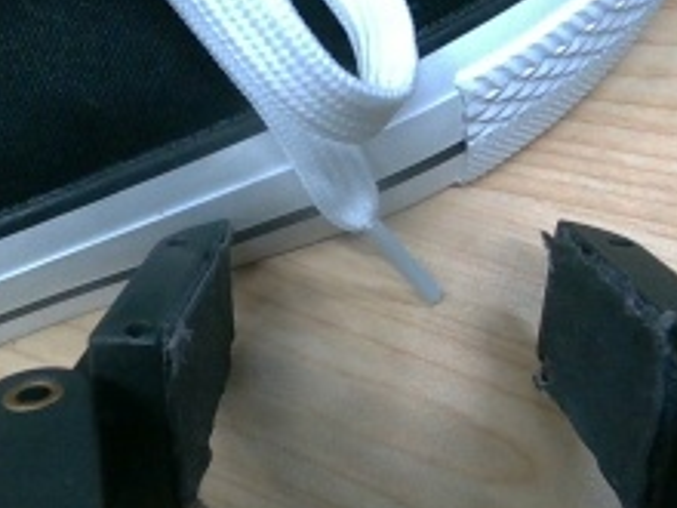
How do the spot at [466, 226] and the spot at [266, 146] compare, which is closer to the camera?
The spot at [266, 146].

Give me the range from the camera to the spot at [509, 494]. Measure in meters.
0.101 metres.

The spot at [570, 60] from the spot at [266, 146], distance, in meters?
0.055 metres.

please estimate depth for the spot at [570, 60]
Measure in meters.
0.113 metres.

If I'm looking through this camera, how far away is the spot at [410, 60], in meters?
0.084 metres.

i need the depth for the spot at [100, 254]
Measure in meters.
0.099 metres.

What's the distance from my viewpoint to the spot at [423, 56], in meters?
0.099 metres.

